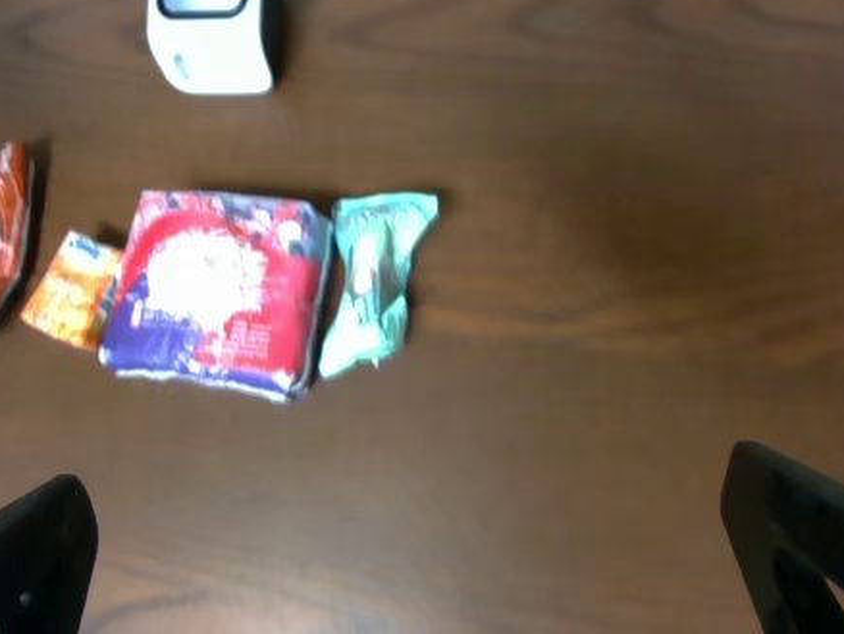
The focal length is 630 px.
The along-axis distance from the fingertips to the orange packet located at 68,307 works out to 31.2 cm.
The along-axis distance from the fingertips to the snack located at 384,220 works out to 31.4 cm.
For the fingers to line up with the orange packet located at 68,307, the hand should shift 22.4 cm left.
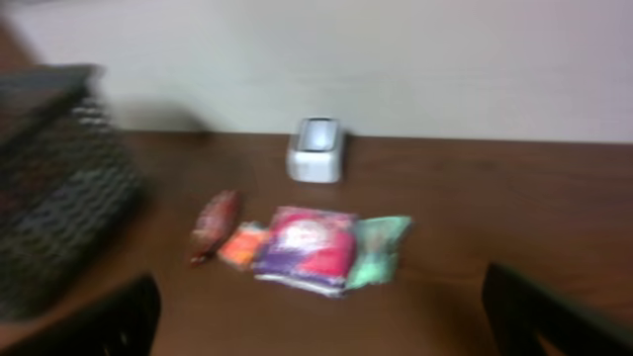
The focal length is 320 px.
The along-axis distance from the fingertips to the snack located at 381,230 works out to 33.6 cm.
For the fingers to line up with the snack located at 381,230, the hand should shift 10.0 cm right.
